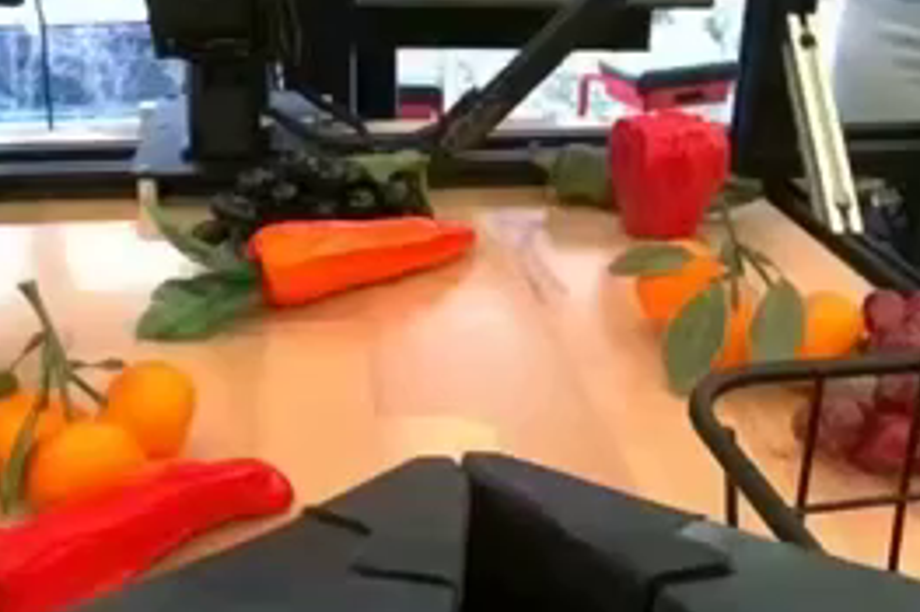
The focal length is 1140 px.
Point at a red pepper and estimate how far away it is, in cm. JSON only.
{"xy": [669, 145], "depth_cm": 67.1}
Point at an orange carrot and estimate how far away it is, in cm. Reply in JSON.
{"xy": [320, 257], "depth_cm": 59.3}
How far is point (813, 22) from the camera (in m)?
0.749
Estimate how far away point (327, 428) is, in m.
0.479
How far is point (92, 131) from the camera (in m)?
0.857
